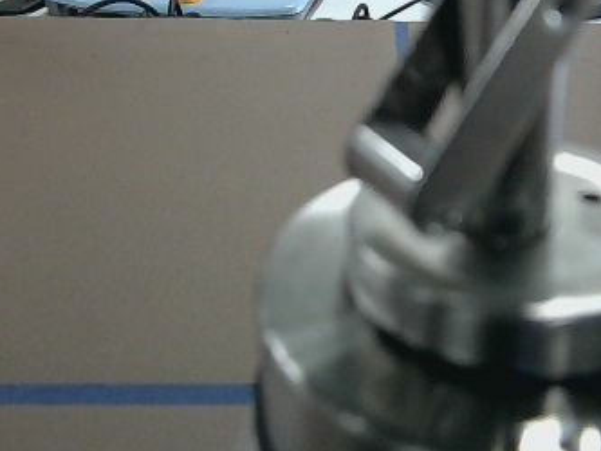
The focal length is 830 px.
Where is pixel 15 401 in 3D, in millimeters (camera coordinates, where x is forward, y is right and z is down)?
(303, -98, 60)

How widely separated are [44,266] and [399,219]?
312mm

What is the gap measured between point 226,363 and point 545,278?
0.253m

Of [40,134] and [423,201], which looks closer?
[423,201]

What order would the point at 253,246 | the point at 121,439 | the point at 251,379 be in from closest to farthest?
1. the point at 121,439
2. the point at 251,379
3. the point at 253,246

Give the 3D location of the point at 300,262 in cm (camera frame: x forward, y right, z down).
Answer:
(8.9, 0.0, 0.4)

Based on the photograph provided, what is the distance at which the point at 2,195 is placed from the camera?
42.0cm

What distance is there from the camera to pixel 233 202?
1.346ft

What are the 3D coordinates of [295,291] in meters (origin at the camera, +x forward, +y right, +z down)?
(0.085, 0.000, 0.007)

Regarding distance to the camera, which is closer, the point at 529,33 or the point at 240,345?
the point at 529,33

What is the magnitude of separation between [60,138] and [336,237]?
407mm

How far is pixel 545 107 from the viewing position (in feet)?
0.234

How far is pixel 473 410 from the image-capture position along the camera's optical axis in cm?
6.9

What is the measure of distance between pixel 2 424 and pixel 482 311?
0.845 feet

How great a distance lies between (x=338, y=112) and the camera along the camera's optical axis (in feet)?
1.629

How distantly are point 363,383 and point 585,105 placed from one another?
1.533 ft

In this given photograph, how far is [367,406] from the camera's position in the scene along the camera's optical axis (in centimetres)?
7.2

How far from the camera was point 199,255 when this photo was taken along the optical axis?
37.4 centimetres

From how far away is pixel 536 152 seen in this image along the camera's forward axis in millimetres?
73

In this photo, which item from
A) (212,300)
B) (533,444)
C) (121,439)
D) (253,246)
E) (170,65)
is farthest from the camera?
(170,65)

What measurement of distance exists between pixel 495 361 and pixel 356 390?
0.012 metres

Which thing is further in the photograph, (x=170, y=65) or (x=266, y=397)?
(x=170, y=65)

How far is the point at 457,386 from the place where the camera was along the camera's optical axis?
0.234 feet
